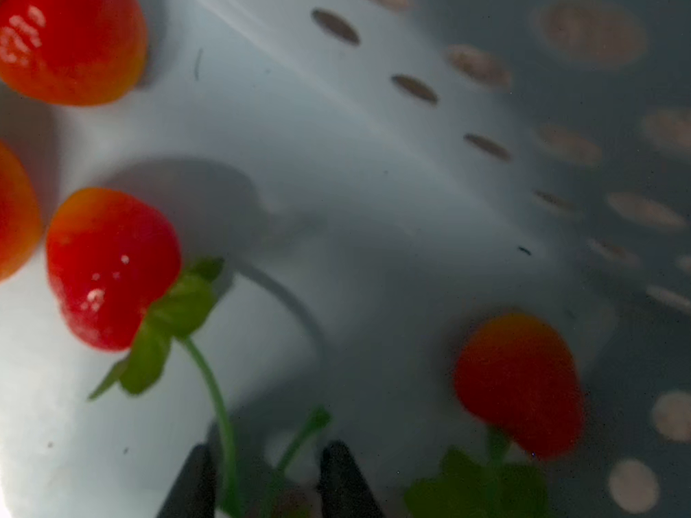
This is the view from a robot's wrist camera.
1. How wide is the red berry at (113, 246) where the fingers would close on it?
Around 20 mm, I'd say.
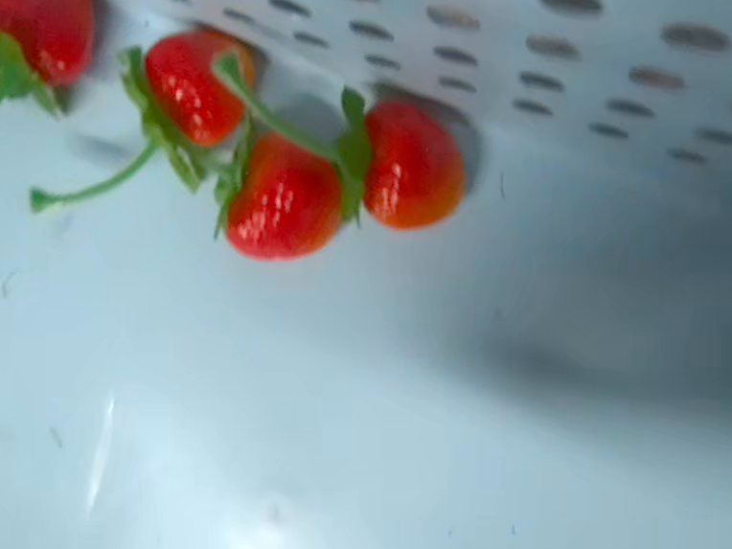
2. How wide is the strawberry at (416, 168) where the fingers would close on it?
Around 21 mm, I'd say.
